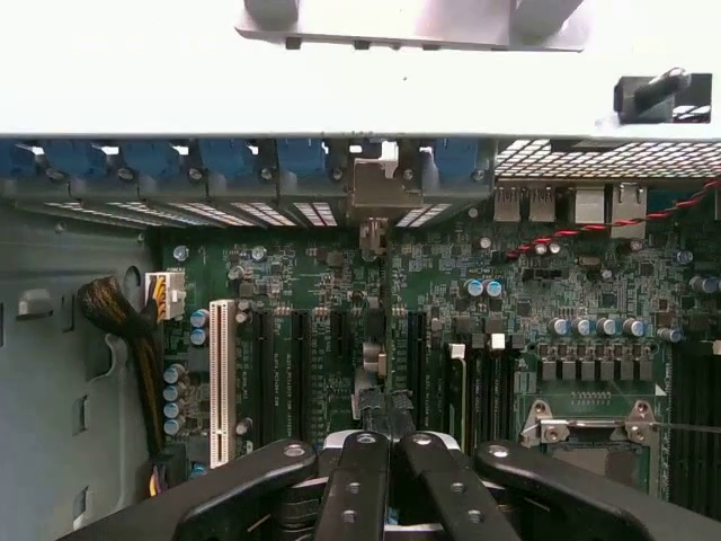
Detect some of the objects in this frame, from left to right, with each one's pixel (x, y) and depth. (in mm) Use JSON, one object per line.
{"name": "black cable bundle", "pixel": [103, 302], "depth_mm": 169}
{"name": "blue silver capacitor", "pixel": [170, 393], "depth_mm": 230}
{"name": "blue silver capacitor", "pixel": [171, 427], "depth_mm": 230}
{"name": "blue silver capacitor", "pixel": [171, 410], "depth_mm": 230}
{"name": "blue silver capacitor", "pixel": [174, 373], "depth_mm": 230}
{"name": "blue silver capacitor", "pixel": [197, 336], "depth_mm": 230}
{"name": "blue silver capacitor", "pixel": [199, 318], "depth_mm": 230}
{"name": "white expansion slot", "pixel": [222, 312], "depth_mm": 224}
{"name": "black memory slot", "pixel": [263, 319], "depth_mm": 228}
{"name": "black memory slot", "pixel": [301, 351], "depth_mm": 228}
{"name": "black memory slot", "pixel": [339, 328], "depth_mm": 233}
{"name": "black memory slot", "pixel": [417, 321], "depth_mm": 230}
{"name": "blue silver capacitor", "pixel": [473, 287], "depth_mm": 231}
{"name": "black memory slot", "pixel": [487, 425], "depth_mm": 235}
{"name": "blue silver capacitor", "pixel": [492, 287], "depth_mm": 231}
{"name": "black memory slot", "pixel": [506, 373], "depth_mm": 233}
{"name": "green motherboard", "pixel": [552, 348], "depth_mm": 238}
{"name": "blue silver capacitor", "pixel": [668, 335], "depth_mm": 234}
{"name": "blue silver capacitor", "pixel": [683, 257], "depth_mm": 237}

